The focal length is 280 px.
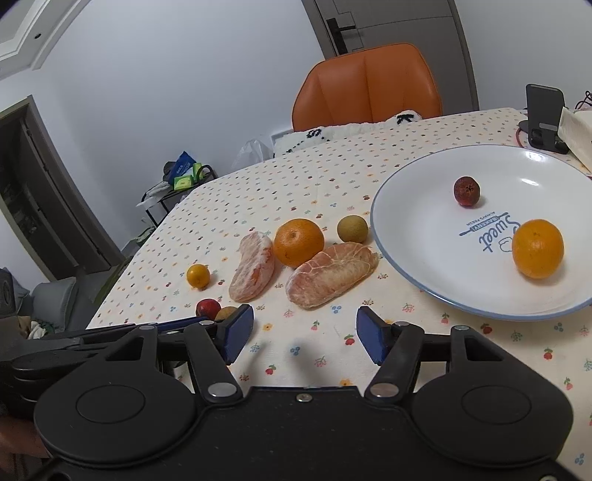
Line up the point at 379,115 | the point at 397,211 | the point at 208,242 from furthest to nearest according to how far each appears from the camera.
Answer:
the point at 379,115 → the point at 208,242 → the point at 397,211

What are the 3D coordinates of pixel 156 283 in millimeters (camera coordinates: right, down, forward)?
(-190, 51, 317)

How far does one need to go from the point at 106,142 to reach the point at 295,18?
1.801m

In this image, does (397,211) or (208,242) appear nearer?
(397,211)

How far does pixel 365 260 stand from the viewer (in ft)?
0.689

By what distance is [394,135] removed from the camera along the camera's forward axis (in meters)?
0.426

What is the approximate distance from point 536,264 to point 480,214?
9.0cm

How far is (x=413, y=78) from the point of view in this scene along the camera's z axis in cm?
58.0

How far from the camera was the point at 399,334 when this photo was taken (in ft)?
0.306

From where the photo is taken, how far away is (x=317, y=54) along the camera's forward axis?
135.0cm

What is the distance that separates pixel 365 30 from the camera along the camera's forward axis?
1203 mm

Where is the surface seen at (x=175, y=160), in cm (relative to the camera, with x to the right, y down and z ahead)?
(-98.8, -64.2, 188.1)

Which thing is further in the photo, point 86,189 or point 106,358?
point 86,189

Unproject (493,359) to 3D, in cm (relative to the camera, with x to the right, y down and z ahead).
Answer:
(5.8, 3.5, 6.5)

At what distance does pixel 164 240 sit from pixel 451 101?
1.740m

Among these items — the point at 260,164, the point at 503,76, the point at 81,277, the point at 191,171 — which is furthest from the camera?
the point at 81,277

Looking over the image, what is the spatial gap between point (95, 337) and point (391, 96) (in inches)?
31.77

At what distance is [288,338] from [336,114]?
771 millimetres

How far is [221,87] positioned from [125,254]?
194.5cm

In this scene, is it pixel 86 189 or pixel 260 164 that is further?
pixel 86 189

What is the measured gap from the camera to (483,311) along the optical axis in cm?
10.8

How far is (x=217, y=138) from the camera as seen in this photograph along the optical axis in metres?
1.753

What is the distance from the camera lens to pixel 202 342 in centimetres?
8.0
